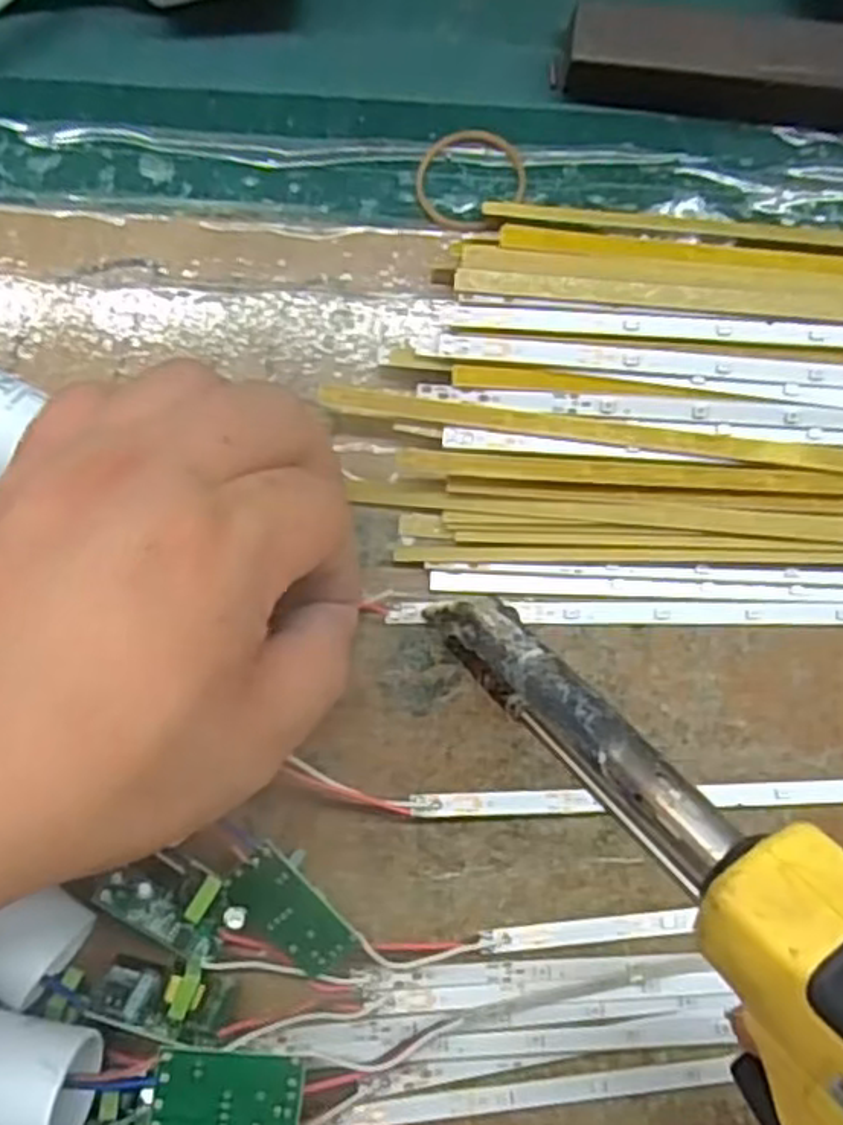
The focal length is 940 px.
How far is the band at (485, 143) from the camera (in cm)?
27.3
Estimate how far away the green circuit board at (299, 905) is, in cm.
24.1
